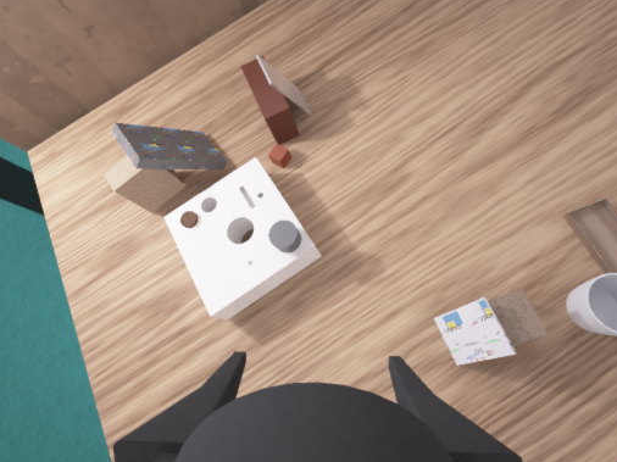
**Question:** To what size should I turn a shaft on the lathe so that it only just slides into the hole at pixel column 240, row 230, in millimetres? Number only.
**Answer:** 45

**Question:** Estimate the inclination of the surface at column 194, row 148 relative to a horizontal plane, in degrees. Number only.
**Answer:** 53

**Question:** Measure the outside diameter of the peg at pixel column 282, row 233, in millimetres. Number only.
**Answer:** 42

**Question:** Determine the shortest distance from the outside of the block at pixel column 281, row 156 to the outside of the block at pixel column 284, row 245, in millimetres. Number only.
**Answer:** 23

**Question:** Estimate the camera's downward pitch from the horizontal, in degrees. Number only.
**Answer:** 68

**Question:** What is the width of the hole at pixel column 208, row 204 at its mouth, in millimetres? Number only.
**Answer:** 29

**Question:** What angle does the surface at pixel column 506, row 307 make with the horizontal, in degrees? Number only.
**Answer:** 0

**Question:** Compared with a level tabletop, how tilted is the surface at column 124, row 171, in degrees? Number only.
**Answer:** 0

